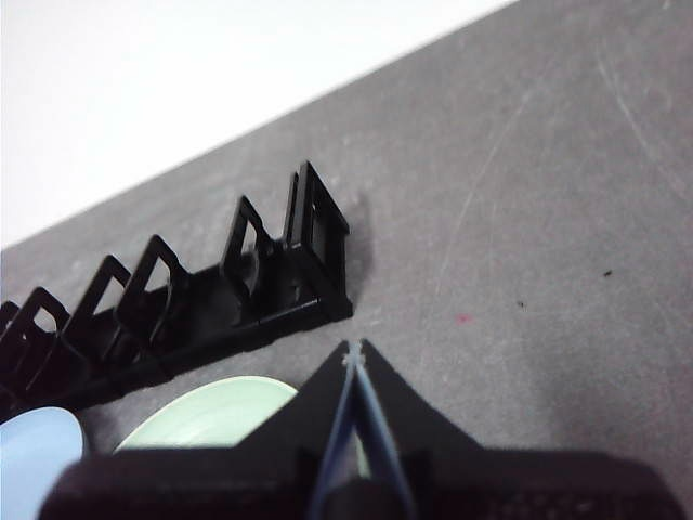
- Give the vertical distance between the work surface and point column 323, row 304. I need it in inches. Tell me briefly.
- It's 0.7 in up.
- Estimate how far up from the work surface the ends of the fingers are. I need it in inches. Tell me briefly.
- The tips are 5.9 in up.
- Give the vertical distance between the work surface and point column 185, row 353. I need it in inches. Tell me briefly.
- Its height is 0.7 in.
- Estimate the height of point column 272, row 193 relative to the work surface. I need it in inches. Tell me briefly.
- It's 0.0 in up.
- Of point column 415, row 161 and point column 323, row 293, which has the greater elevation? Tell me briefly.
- Point column 323, row 293 is higher.
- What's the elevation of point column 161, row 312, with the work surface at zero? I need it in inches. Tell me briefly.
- Its height is 1.2 in.
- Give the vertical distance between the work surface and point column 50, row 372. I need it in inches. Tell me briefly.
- Its height is 0.7 in.
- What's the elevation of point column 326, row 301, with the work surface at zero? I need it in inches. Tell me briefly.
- It's 0.8 in up.
